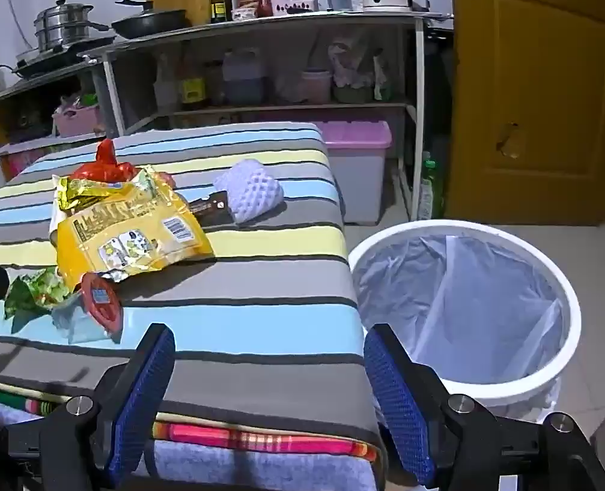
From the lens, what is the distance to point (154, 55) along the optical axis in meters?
1.31

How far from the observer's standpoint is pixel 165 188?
30.8cm

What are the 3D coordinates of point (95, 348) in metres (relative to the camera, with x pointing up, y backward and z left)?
(-0.073, -0.220, 0.141)

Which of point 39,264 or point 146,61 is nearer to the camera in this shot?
point 39,264

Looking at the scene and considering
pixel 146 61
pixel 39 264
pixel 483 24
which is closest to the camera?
pixel 39 264

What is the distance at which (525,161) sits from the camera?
3.602 feet

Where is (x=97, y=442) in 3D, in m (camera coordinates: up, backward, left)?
(-0.042, -0.061, 0.042)

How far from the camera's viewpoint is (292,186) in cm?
41.1

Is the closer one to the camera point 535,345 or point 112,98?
point 535,345

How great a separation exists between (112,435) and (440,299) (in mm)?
427

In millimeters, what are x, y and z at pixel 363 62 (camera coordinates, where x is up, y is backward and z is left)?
(651, -1198, -231)

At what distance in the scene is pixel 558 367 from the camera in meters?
0.23

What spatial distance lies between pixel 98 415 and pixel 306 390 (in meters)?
0.14

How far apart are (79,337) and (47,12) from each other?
4.831 ft

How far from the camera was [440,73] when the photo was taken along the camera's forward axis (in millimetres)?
1181

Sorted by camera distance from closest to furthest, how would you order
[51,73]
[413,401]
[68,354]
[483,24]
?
[413,401] → [68,354] → [483,24] → [51,73]

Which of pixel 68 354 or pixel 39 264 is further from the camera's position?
pixel 39 264

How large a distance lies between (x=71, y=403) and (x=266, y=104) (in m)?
1.37

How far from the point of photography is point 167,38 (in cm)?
97.0

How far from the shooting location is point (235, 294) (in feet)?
0.87

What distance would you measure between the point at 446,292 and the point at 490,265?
0.211 feet

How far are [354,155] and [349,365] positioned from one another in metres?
0.99

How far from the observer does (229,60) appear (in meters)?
1.24
